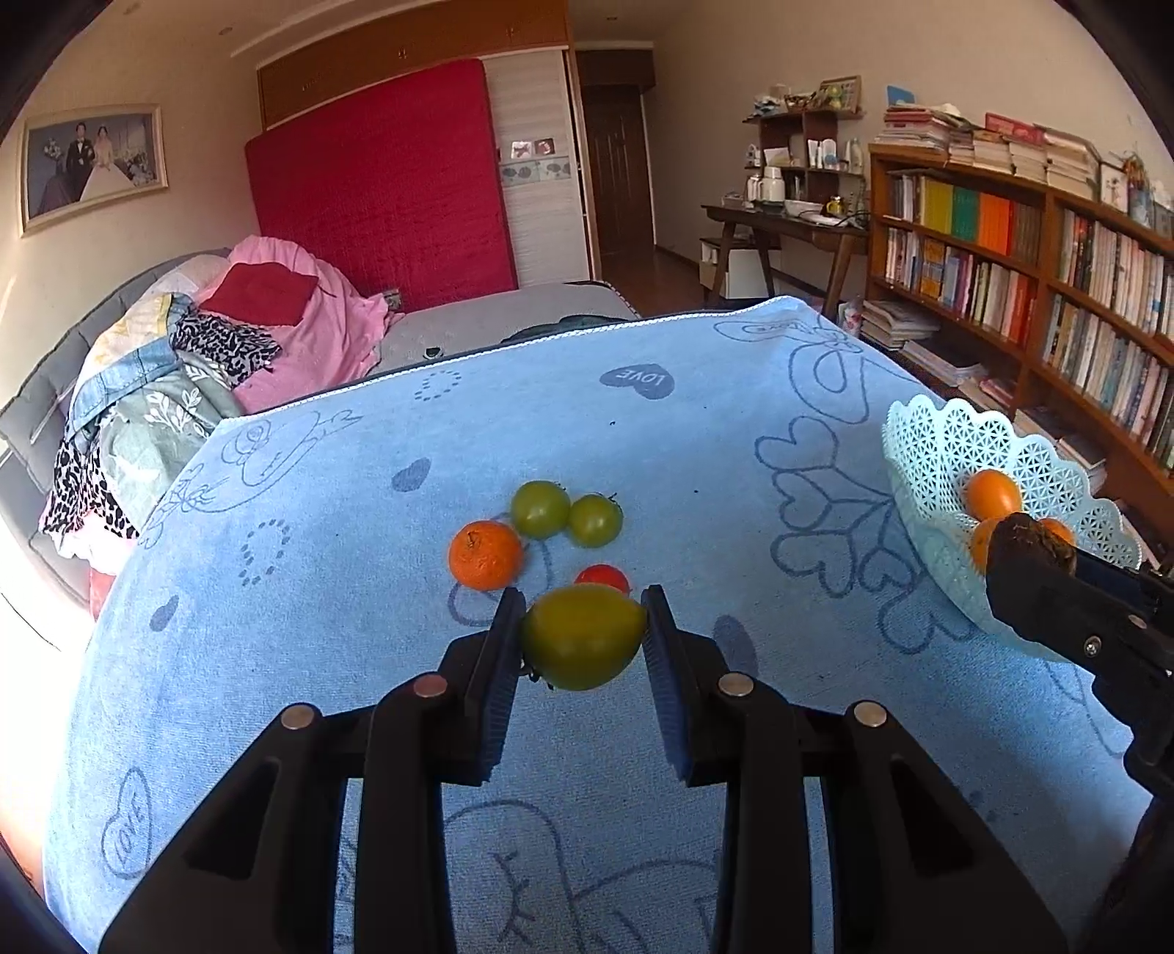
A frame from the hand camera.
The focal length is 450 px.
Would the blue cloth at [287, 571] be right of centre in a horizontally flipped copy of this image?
Yes.
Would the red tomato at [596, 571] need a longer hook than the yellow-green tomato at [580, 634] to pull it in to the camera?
Yes.
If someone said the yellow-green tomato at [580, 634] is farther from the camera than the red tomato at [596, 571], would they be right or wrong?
Wrong.
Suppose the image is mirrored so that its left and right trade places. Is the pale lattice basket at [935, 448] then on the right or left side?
Left.
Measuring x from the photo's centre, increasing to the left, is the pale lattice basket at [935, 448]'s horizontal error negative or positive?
Negative.
